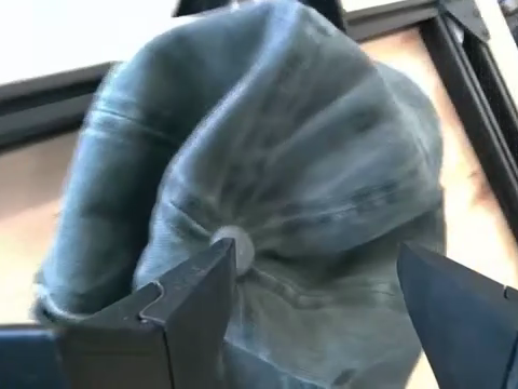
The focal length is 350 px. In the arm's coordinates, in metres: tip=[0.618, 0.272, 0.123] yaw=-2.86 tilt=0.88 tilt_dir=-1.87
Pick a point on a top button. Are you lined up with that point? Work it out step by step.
Top button: at (244, 254)
Spot straight below the gripper: (282, 269)
Gap right in the picture ≈ -0.019 m
Gap up in the picture ≈ 0.001 m
Picture right, in the arm's axes = (cos(yaw), sin(yaw)) = (cos(-2.86), sin(-2.86)) = (-0.961, -0.278)
Picture up, in the arm's axes = (-sin(yaw), cos(yaw)) = (0.278, -0.961)
Move = gap right * picture right + gap up * picture up = -0.019 * (-0.961, -0.278) + 0.001 * (0.278, -0.961) = (0.019, 0.004) m
Target = tip + move = (0.618, 0.272) + (0.019, 0.004) = (0.637, 0.276) m
Distance to move = sqrt(0.019^2 + 0.004^2) = 0.019 m
Lined up (within 0.02 m)? 0.019 < 0.02, so yes
